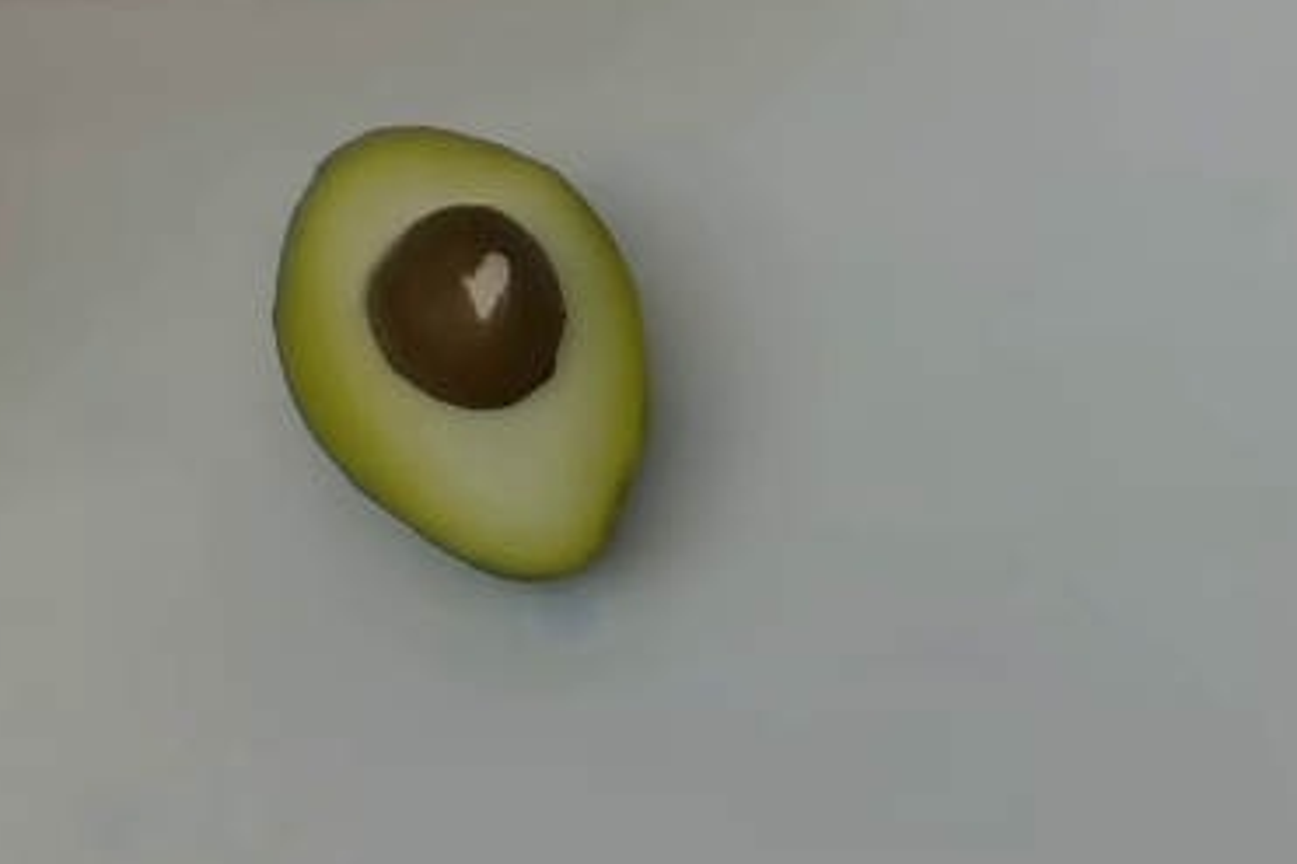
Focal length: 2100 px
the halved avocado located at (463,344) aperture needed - 7.4 cm.
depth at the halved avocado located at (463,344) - 37.3 cm.
